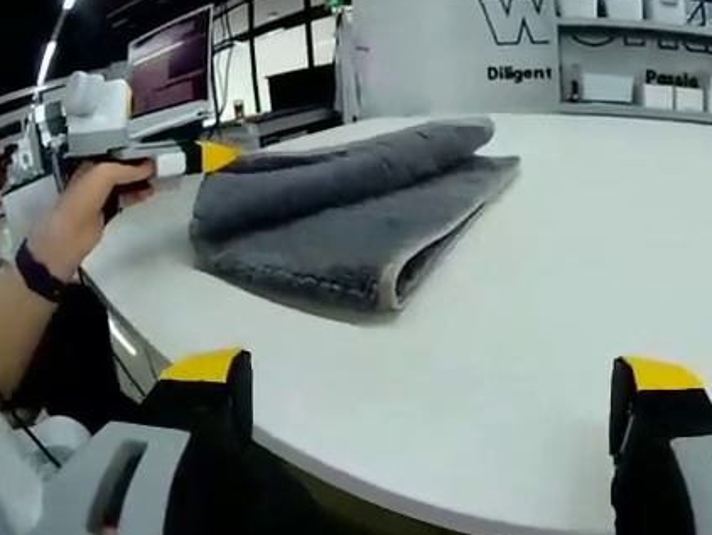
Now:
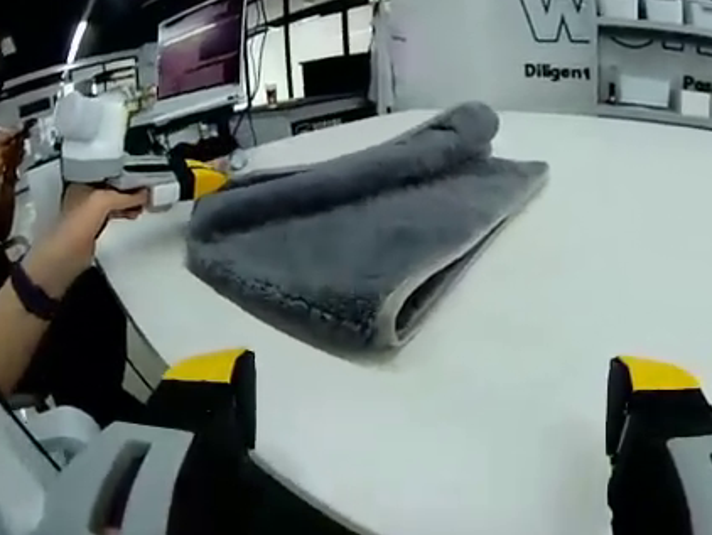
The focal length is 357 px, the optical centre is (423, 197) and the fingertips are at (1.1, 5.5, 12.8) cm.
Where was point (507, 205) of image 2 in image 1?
[484, 192]
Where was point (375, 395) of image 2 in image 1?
[376, 361]
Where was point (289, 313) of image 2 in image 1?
[298, 289]
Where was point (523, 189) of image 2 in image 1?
[497, 180]
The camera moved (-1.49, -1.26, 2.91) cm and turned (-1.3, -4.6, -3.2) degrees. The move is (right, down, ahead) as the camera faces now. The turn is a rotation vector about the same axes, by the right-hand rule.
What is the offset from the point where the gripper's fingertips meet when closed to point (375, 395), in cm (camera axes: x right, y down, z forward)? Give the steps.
Same point in image 1: (376, 361)
Lens distortion: too large to triangulate
Estimated depth ≈ 14.0 cm
Right of the camera ≈ -2.1 cm
Down from the camera ≈ 8.8 cm
Offset = (right, down, depth) - fingertips = (-2.1, 8.8, 14.0) - (1.1, 5.5, 12.8) = (-3.2, 3.3, 1.2) cm
Between the fingers? no
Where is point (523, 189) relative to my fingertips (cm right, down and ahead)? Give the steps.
Same point in image 1: (497, 180)
Lens distortion: too large to triangulate
Estimated depth ≈ 35.4 cm
Right of the camera ≈ 10.3 cm
Down from the camera ≈ -0.8 cm
Offset = (right, down, depth) - fingertips = (10.3, -0.8, 35.4) - (1.1, 5.5, 12.8) = (9.2, -6.3, 22.6) cm
Between the fingers? no
